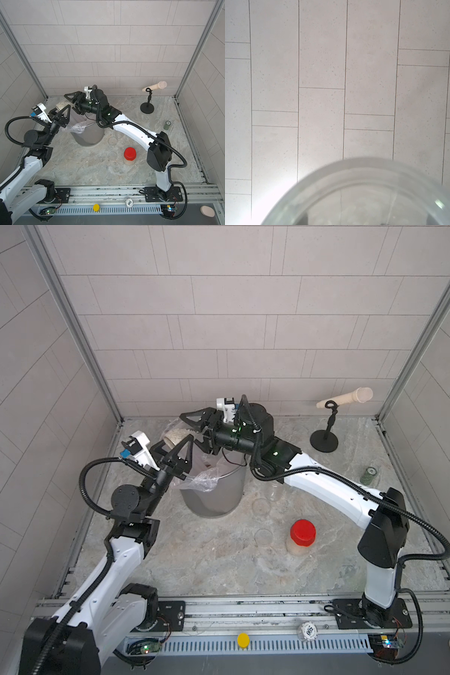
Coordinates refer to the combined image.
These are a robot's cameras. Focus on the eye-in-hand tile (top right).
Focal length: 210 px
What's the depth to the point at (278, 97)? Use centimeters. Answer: approximately 56.3 cm
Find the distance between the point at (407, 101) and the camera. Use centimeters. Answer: approximately 52.1 cm
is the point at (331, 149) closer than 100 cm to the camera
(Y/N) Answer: Y
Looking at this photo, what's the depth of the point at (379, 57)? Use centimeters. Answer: approximately 51.4 cm
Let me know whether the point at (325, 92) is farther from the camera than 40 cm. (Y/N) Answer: Y
